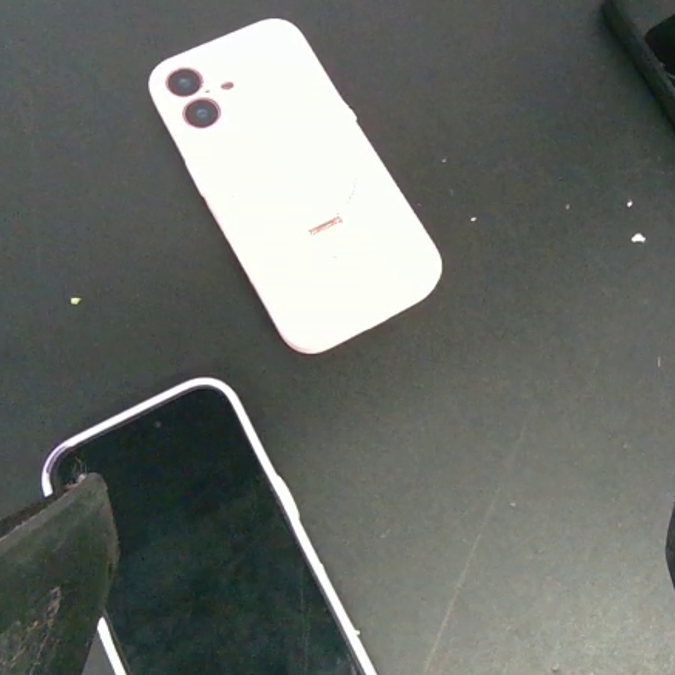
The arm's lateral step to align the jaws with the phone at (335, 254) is 2.5 centimetres to the left.
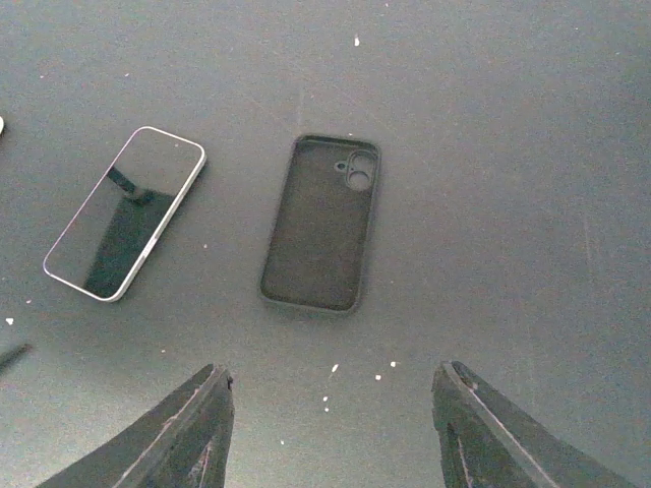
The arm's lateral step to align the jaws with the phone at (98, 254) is 18.1 centimetres to the left.
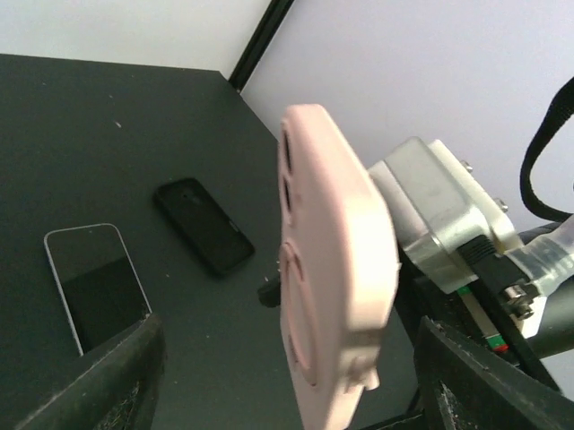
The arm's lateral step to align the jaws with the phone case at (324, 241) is 0.9 centimetres to the right.
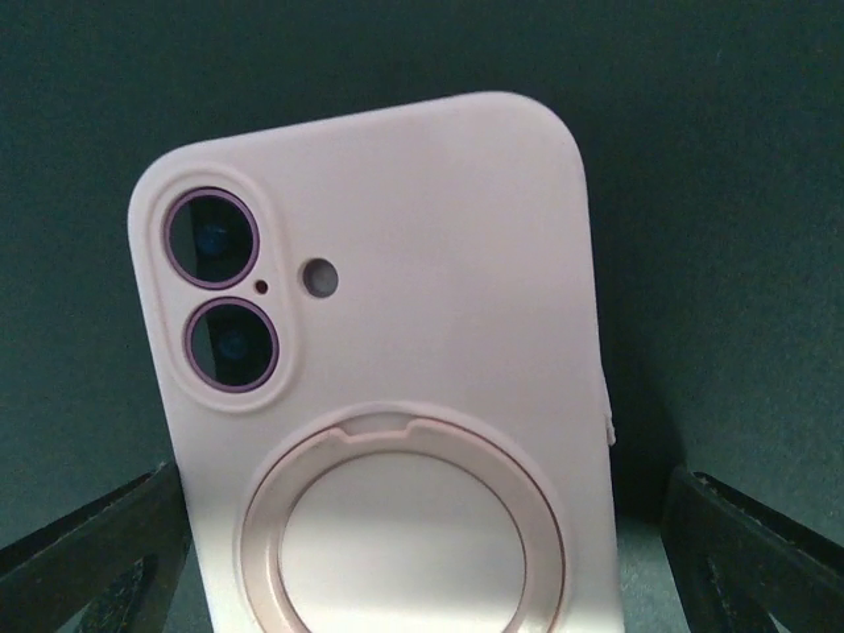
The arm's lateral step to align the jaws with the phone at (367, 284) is 1.0 centimetres to the left.
